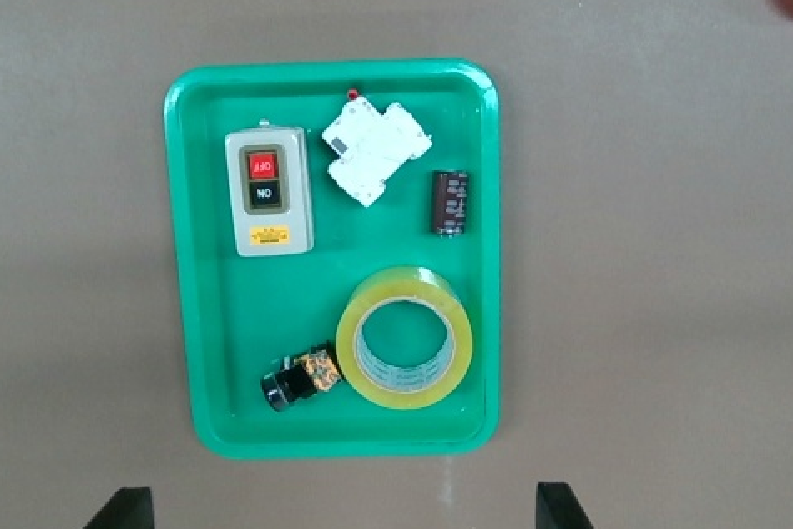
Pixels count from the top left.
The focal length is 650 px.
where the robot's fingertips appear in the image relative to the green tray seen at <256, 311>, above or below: Below.
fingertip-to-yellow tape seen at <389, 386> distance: 37.8 cm.
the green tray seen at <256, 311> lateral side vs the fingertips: Left.
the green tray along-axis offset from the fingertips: 40.4 cm.
